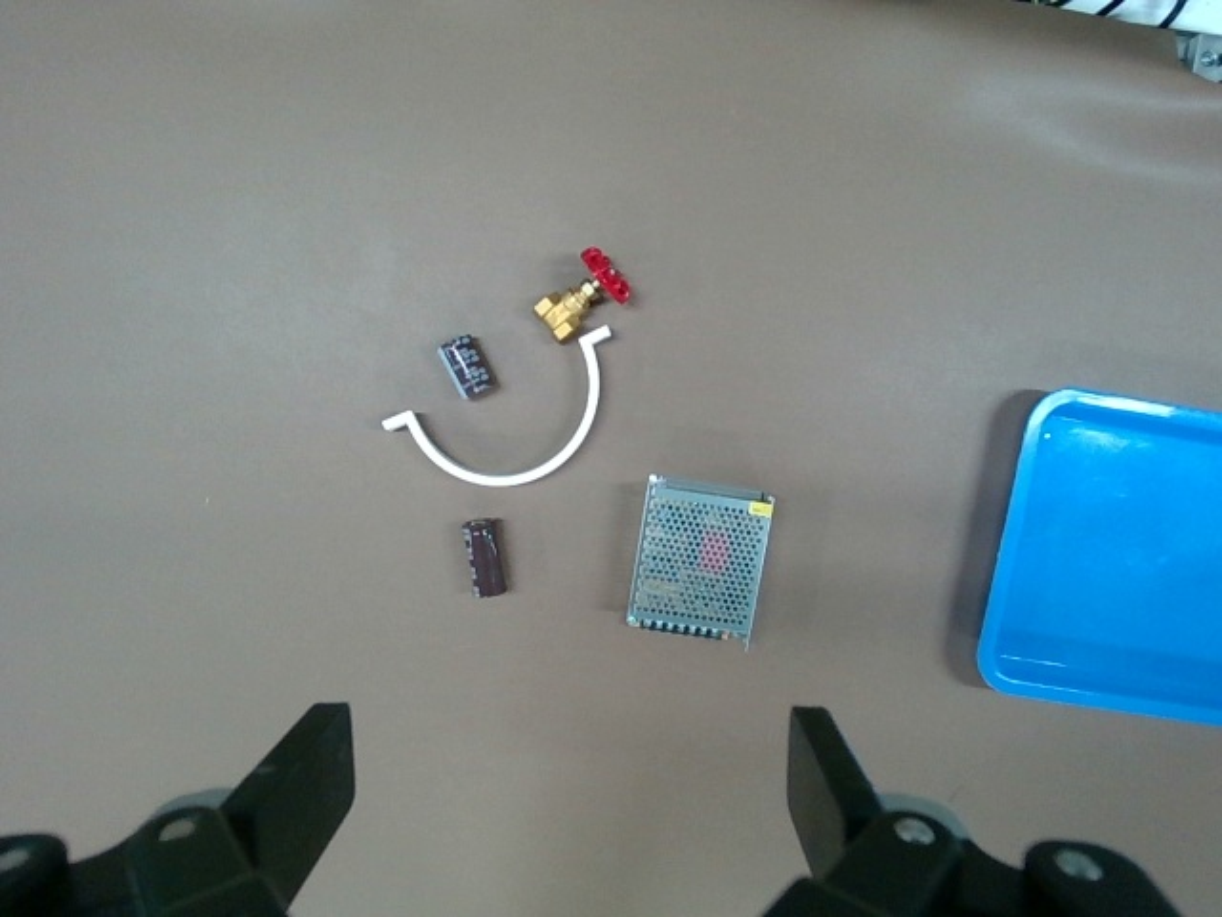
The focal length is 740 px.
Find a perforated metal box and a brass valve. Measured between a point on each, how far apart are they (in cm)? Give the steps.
Perforated metal box: at (701, 545), depth ≈ 59.9 cm
Brass valve: at (562, 310), depth ≈ 59.0 cm
Gap across the image ≈ 21.9 cm
Depth gap = 59.9 - 59.0 = 0.9 cm
Straight-line distance = sqrt(gap across the image^2 + depth gap^2) = sqrt(21.9^2 + 0.9^2) = 21.9 cm
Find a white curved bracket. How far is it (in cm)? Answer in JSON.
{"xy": [596, 335], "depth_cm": 59.2}
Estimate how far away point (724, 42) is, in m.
0.598
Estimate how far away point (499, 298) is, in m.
0.611
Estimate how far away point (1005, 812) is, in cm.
66.9
